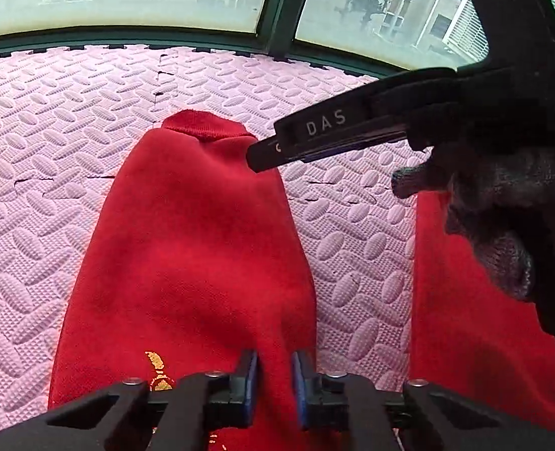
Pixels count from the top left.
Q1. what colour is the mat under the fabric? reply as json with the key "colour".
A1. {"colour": "pale pink"}

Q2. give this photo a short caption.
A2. robot gripper over red clothing on a textured mat

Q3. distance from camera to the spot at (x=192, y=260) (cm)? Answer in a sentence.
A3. That's 20.3 centimeters.

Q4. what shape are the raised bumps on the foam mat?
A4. they're elongated ovals, a bit like grains of rice.

